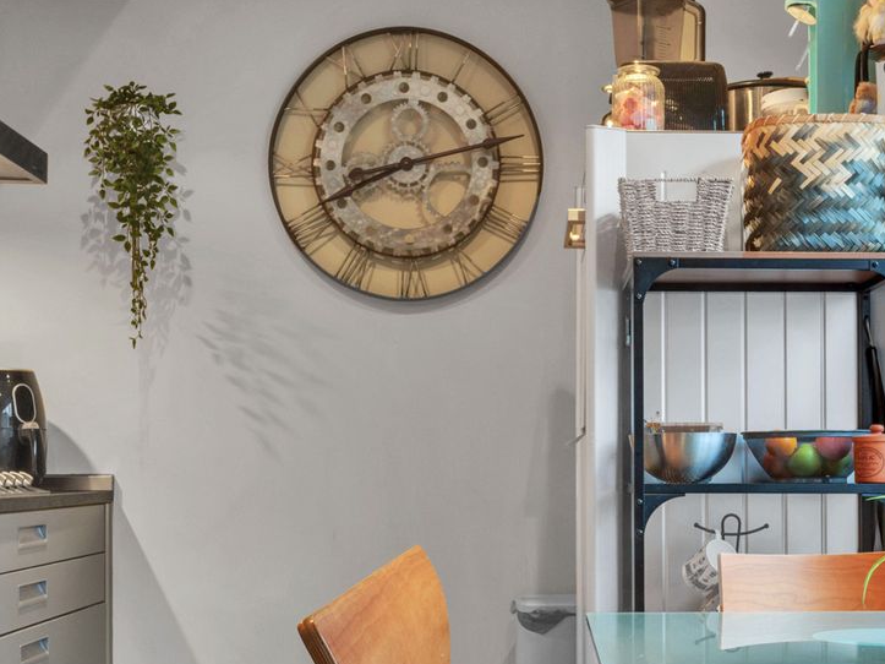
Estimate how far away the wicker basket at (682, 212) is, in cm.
268.0
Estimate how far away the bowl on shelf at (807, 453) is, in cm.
273.0
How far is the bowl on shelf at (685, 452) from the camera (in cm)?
270.9
